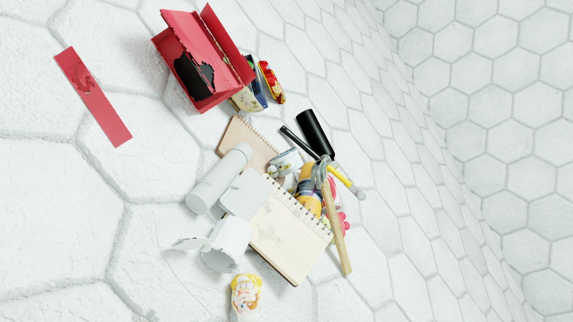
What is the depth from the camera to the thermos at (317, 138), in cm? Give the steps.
Edges: (305, 109), (332, 161)
Real size parallel to the image plane ≈ 18.8 cm
Size in the image = √((332 − 305)² + (161 − 109)²) = 59 px
Focal length ≈ 410 px
Depth = focal length × real size / size in the image = 410 × 18.8 / 59 = 130.6 cm
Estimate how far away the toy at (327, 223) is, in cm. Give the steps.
Edges: (322, 215), (334, 243)
Real size parallel to the image plane ≈ 8.8 cm
Size in the image = √((334 − 322)² + (243 − 215)²) = 30 px
Depth = focal length × real size / size in the image = 410 × 8.8 / 30 = 120.3 cm
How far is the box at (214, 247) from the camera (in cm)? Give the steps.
Edges: (177, 240), (236, 269)
Real size parallel to the image plane ≈ 12.9 cm
Size in the image = √((236 − 177)² + (269 − 240)²) = 66 px
Depth = focal length × real size / size in the image = 410 × 12.9 / 66 = 80.1 cm
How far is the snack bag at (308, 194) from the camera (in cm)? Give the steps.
Edges: (306, 162), (319, 219)
Real size parallel to the image plane ≈ 16.9 cm
Size in the image = √((319 − 306)² + (219 − 162)²) = 58 px
Depth = focal length × real size / size in the image = 410 × 16.9 / 58 = 119.5 cm
